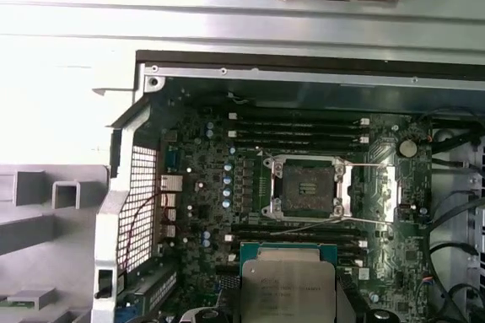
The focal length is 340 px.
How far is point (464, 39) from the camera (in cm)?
41.4
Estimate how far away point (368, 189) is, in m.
0.384
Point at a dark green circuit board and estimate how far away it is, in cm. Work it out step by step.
Position in the image: (259, 169)
Opposite edges: (167, 205), (426, 221)
Size in the image = √((426 - 167)² + (221 - 205)²) = 259 px
Real size ≈ 29.5 cm
Distance from the camera = focal length × real size / size in the image = 340 × 29.5 / 259 = 38.7 cm
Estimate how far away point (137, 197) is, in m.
0.286
